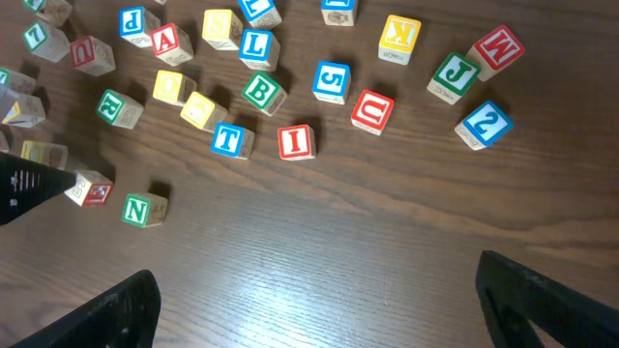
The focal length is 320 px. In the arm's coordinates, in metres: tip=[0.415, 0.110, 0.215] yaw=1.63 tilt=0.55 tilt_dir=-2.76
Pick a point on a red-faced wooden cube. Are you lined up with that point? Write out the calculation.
Red-faced wooden cube: pixel (89, 193)
Going straight down, the gripper lands at: (349, 227)
Gap right in the image ~ -0.285 m
Gap up in the image ~ 0.031 m
Image right, in the arm's axes = (cos(yaw), sin(yaw)) = (cos(1.63), sin(1.63)) = (-0.059, 0.998)
Image up, in the arm's axes = (-sin(yaw), cos(yaw)) = (-0.998, -0.059)
Move = gap right * image right + gap up * image up = -0.285 * (-0.059, 0.998) + 0.031 * (-0.998, -0.059) = (-0.014, -0.286) m
Goal = tip + move = (0.415, 0.110) + (-0.014, -0.286) = (0.401, -0.176) m
Length of the move = sqrt((-0.014)**2 + (-0.286)**2) = 0.286 m
Lined up (within 0.02 m)? 0.286 >= 0.02, so no
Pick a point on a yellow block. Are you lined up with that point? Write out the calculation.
Yellow block: pixel (400, 33)
Going straight down, the gripper lands at: (349, 227)
Gap right in the image ~ 0.048 m
Gap up in the image ~ 0.175 m
Image right, in the arm's axes = (cos(yaw), sin(yaw)) = (cos(1.63), sin(1.63)) = (-0.059, 0.998)
Image up, in the arm's axes = (-sin(yaw), cos(yaw)) = (-0.998, -0.059)
Move = gap right * image right + gap up * image up = 0.048 * (-0.059, 0.998) + 0.175 * (-0.998, -0.059) = (-0.177, 0.038) m
Goal = tip + move = (0.415, 0.110) + (-0.177, 0.038) = (0.238, 0.148) m
Length of the move = sqrt((-0.177)**2 + 0.038**2) = 0.181 m
Lined up (within 0.02 m)? 0.181 >= 0.02, so no
